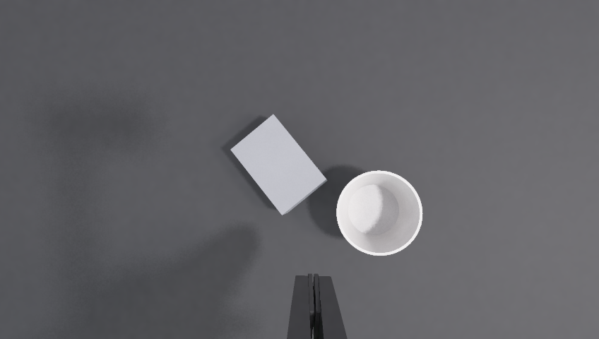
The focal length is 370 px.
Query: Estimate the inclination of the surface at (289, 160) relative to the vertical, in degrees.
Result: 90 deg
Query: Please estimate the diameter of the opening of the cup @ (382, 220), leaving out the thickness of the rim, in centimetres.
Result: 4 centimetres
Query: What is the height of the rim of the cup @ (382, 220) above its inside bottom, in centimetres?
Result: 3 centimetres
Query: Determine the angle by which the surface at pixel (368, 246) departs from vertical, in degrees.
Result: 8 deg
